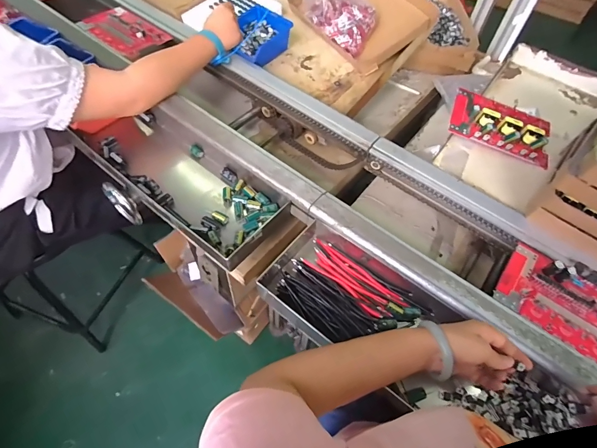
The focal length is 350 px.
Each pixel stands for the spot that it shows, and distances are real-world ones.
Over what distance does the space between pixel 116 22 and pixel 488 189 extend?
91.8 centimetres

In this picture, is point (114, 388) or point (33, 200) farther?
point (114, 388)

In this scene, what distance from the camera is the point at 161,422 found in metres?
1.035

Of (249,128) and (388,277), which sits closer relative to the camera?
(388,277)

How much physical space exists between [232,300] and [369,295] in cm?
39.3

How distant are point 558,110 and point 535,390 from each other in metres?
0.579

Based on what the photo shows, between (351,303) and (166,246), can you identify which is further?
(166,246)

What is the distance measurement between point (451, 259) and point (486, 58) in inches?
28.84

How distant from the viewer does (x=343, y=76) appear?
800mm

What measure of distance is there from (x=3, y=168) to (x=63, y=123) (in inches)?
6.62

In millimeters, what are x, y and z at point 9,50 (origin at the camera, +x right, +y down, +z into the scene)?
(-410, -246, 508)

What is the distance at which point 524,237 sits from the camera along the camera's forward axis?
0.570m

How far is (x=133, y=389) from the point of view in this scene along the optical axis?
1090 mm

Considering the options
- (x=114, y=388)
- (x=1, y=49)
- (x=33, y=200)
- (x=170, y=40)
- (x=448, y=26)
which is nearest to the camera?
(x=1, y=49)

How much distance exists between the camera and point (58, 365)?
1.119 m

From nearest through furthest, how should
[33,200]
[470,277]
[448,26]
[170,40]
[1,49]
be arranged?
1. [1,49]
2. [470,277]
3. [33,200]
4. [170,40]
5. [448,26]

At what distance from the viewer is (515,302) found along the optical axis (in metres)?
0.528

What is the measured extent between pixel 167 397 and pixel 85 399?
24.4 cm

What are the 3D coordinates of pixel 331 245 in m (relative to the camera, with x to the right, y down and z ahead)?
(0.059, 0.038, 0.599)

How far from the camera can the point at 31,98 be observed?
0.538m

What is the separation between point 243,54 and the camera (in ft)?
2.554

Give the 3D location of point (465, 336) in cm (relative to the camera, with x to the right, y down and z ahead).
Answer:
(21.3, 14.2, 43.6)

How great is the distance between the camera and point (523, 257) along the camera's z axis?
558mm
